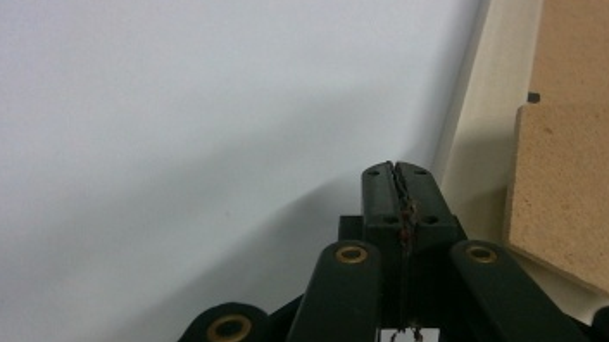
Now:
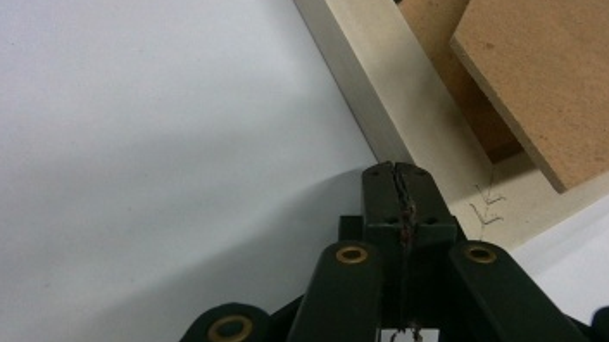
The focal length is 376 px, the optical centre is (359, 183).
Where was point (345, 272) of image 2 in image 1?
on the gripper
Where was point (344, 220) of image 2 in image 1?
on the gripper
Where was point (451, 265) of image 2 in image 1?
on the gripper
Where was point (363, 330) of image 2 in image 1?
on the gripper
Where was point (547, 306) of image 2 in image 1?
on the gripper
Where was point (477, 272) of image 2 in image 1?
on the gripper
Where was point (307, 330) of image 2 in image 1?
on the gripper
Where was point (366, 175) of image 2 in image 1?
on the gripper
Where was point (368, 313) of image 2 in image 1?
on the gripper
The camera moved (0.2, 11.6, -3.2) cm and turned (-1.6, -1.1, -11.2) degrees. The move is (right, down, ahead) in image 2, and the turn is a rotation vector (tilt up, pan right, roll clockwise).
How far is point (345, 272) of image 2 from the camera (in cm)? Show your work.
Match in image 1: it moves with the camera, so can't triangulate
Depth ~ 6.7 cm
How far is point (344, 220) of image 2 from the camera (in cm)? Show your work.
Match in image 1: it moves with the camera, so can't triangulate
Depth ~ 9.1 cm
